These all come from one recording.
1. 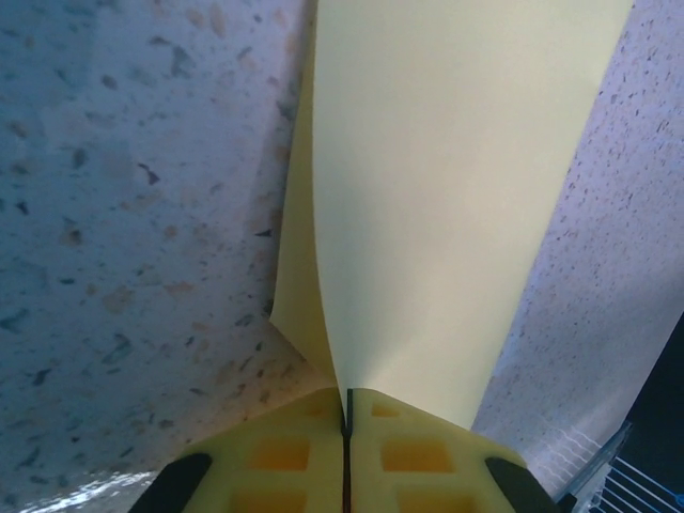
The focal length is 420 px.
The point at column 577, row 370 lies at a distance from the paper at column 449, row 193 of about 22.1 cm.
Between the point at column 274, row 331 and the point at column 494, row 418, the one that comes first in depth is the point at column 274, row 331.
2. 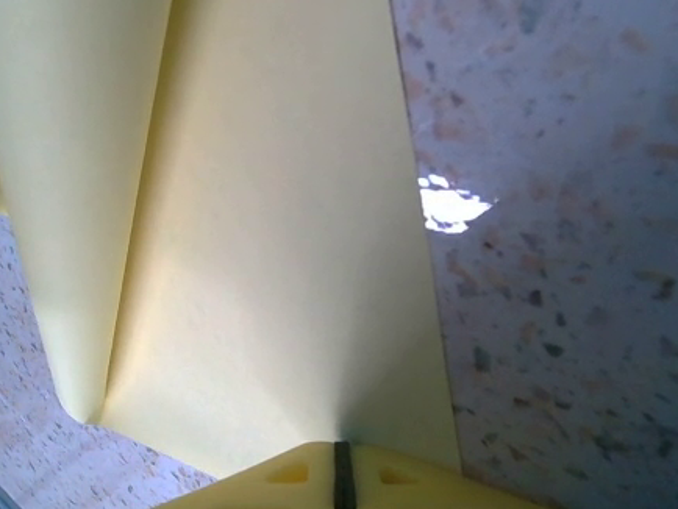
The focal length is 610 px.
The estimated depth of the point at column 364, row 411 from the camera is 8.6 cm.
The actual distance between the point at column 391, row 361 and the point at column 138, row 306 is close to 5.8 cm.
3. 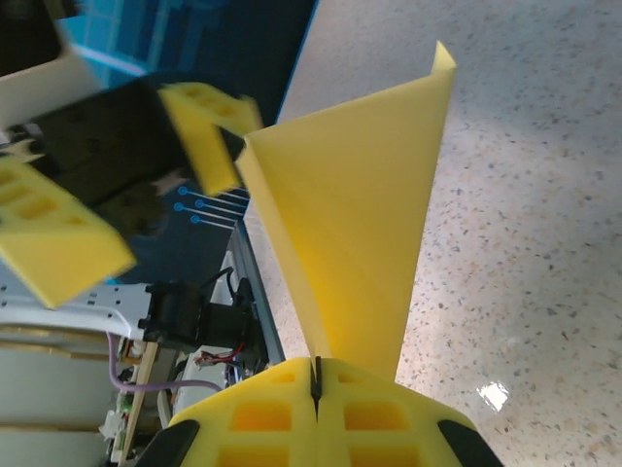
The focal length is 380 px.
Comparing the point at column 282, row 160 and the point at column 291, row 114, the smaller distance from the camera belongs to the point at column 282, row 160.
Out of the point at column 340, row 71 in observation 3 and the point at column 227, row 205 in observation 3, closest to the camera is the point at column 340, row 71 in observation 3.
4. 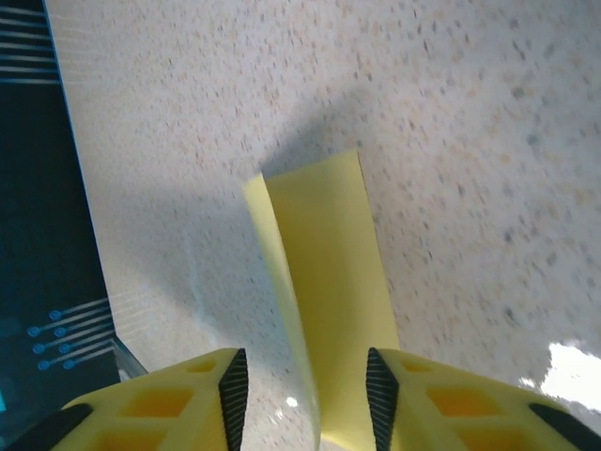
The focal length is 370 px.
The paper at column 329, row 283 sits 22.4 cm from the camera.
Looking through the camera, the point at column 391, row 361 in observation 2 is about 7.7 cm away.
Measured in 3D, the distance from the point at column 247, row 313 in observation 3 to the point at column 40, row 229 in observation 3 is 45.8 cm.
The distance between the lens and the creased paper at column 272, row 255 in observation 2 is 8.3 cm.
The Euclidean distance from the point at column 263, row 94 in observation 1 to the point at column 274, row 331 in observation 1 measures 4.4 cm.
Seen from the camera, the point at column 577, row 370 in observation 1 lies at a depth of 26.1 cm.
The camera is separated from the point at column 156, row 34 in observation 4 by 32.3 cm.
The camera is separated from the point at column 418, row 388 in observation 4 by 6.7 cm.
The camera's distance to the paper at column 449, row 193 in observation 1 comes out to 10.0 cm.
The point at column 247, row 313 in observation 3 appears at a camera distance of 56.0 cm.
